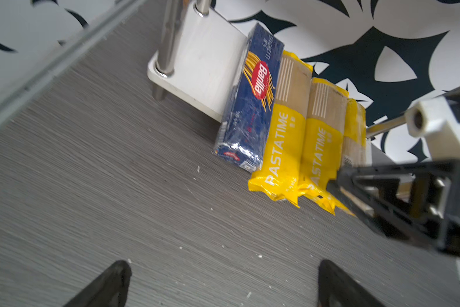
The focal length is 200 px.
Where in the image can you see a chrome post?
(x=169, y=39)
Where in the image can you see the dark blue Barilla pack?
(x=252, y=100)
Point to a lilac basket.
Not visible.
